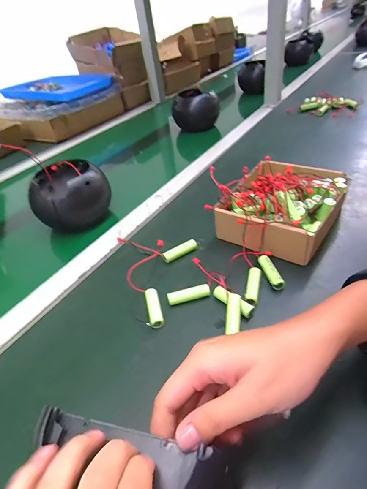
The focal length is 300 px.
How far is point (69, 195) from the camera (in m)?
0.472
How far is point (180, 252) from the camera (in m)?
0.420
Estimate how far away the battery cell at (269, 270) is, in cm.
37.0
